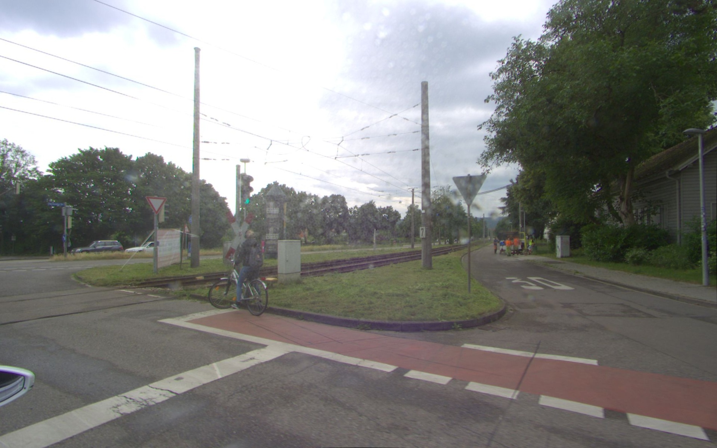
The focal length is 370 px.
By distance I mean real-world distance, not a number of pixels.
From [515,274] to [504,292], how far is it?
6.56 metres

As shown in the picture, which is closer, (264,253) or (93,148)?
(264,253)

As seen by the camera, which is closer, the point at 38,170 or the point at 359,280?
the point at 359,280

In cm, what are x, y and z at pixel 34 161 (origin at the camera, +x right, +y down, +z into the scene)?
(-4713, -963, 5322)

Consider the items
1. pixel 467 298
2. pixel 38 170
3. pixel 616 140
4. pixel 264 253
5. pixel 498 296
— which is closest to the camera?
pixel 264 253

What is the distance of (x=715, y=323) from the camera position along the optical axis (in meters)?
6.85

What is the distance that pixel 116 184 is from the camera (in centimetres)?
4794

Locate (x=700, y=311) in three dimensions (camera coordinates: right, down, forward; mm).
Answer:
(7312, 1671, 7860)

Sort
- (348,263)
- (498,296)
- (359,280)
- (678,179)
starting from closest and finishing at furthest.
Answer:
(498,296)
(359,280)
(678,179)
(348,263)

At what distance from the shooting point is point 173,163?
5905 cm

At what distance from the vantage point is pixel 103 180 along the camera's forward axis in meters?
48.2

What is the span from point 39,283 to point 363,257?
23.2 meters

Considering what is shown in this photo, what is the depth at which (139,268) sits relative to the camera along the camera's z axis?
57.3ft

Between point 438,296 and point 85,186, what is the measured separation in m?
51.5

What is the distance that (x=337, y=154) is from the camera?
60.2 feet

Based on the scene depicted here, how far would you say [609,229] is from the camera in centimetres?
2044

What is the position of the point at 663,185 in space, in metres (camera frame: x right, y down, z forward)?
(16.48, -2.36, 19.84)

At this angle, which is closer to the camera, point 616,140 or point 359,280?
point 359,280

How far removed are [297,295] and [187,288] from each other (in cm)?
461

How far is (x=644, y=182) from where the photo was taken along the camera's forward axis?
834 inches

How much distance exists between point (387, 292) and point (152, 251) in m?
32.0

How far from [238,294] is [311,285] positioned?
12.2ft

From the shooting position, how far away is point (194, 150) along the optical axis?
18665mm
